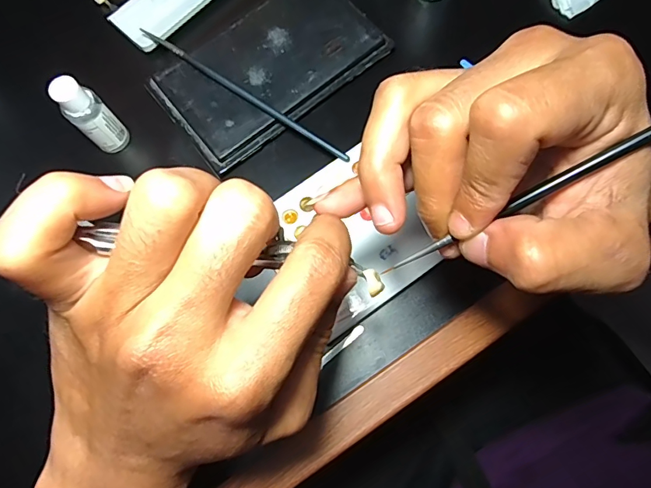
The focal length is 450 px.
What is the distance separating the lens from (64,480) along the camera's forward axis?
164mm

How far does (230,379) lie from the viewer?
128 millimetres

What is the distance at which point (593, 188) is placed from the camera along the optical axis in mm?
152

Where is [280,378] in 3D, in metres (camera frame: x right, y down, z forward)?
(-0.014, 0.041, 0.136)

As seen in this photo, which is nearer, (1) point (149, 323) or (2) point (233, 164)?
(1) point (149, 323)

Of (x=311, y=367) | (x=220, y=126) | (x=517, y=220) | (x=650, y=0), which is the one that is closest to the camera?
(x=517, y=220)

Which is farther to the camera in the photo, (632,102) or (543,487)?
(543,487)

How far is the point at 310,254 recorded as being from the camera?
5.71 inches

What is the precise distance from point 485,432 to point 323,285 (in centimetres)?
39.2

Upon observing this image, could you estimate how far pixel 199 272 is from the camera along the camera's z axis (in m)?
0.127

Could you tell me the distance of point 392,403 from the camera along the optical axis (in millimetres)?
260

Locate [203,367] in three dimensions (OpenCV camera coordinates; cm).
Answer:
(-3.5, 3.6, 12.9)

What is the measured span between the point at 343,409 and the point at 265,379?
0.144 m

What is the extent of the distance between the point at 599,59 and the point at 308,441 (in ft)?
0.749

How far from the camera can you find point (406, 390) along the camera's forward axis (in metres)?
0.261

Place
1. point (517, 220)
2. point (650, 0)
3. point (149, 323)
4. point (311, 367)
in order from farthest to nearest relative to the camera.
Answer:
1. point (650, 0)
2. point (311, 367)
3. point (517, 220)
4. point (149, 323)

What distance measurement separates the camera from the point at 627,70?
135mm

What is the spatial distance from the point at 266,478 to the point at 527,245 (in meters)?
0.200

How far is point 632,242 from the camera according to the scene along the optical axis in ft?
0.465

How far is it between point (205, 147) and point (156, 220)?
0.194m

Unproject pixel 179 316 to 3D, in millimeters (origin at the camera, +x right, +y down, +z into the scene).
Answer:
(-41, 21, 127)

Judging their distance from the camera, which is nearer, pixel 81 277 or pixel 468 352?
pixel 81 277
